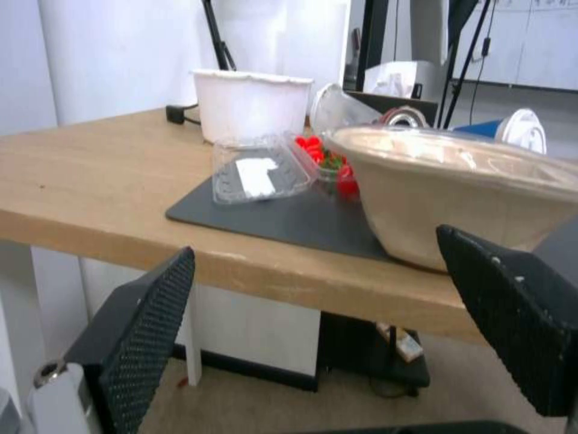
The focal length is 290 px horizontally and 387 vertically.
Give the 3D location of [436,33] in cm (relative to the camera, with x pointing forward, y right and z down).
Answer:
(113.1, 56.2, -55.6)

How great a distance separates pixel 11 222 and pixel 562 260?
45.0 cm

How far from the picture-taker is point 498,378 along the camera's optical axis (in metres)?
1.181

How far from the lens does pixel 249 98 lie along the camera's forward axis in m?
0.426

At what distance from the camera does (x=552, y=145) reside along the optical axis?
2511mm

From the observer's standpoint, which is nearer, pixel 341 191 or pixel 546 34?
pixel 341 191

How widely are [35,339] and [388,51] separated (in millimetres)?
2648

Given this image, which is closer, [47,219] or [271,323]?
[47,219]

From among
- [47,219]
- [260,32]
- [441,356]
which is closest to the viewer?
[47,219]

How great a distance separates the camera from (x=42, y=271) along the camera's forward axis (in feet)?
2.892

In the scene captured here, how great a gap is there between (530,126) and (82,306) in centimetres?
129.4

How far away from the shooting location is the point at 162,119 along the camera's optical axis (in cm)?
64.0

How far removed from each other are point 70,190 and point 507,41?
9.067 feet

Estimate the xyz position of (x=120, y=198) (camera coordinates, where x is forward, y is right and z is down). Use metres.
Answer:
(0.270, -0.159, -0.018)

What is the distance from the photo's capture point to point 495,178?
6.34 inches

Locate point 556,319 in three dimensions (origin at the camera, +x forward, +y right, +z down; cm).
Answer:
(6.5, 5.9, 1.6)

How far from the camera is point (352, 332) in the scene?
1185 millimetres

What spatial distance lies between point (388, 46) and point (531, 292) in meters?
2.728

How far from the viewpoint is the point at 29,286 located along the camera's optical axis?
1.344 ft

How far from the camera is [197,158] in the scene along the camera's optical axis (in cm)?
41.5

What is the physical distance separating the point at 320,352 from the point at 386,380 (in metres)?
0.242

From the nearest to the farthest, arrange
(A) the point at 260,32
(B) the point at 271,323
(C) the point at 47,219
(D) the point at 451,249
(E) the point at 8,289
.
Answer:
1. (D) the point at 451,249
2. (C) the point at 47,219
3. (E) the point at 8,289
4. (A) the point at 260,32
5. (B) the point at 271,323
